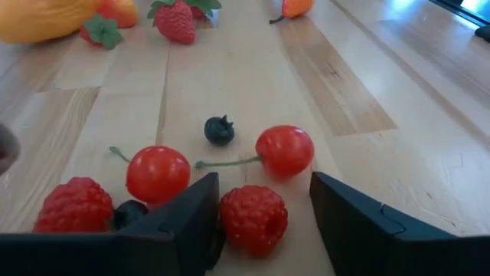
1. how far between the strawberry located at x=99, y=31 and the red raspberry located at x=253, y=209
(in centimetres)
20.3
2. I'm about to grab the red raspberry located at x=253, y=209. How wide is it? (in centimetres)
2.5
3. Of the strawberry located at x=99, y=31 and the red raspberry located at x=253, y=209, which sits deeper in the scene?
strawberry
